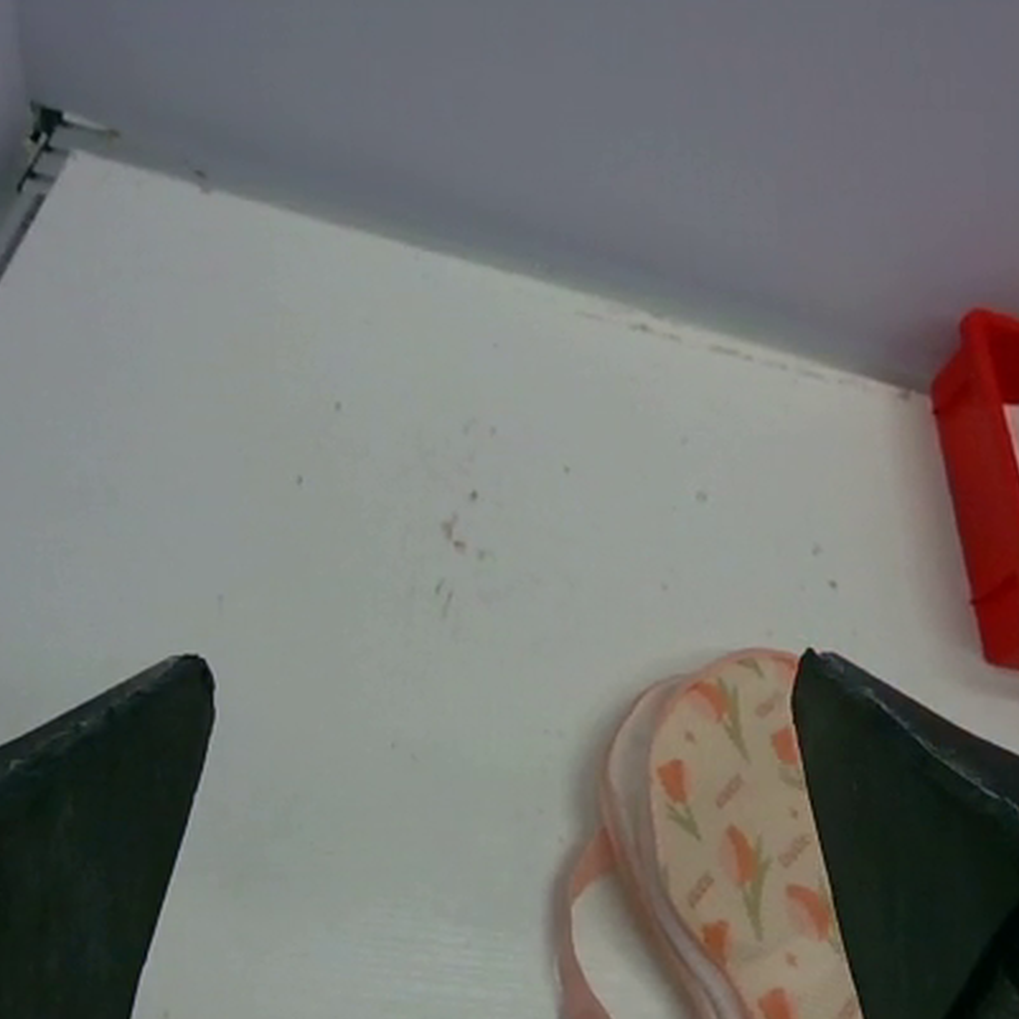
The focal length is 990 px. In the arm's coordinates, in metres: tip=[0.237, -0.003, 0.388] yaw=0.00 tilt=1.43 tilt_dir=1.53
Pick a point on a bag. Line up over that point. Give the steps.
Bag: pixel (710, 839)
Where the gripper would land: (303, 993)
Gap right in the picture ≈ 0.200 m
Gap up in the picture ≈ 0.079 m
Picture right, in the arm's axes = (cos(yaw), sin(yaw)) = (cos(0.00), sin(0.00)) = (1.000, 0.000)
Picture up, in the arm's axes = (-sin(yaw), cos(yaw)) = (0.000, 1.000)
Move = gap right × picture right + gap up × picture up = 0.200 × (1.000, 0.000) + 0.079 × (0.000, 1.000) = (0.200, 0.079) m
New position = tip + move = (0.237, -0.003) + (0.200, 0.079) = (0.437, 0.076) m
Length of the move = √(0.200² + 0.079²) = 0.215 m
Lined up before moving (within 0.02 m)? 0.215 ≥ 0.02, so no
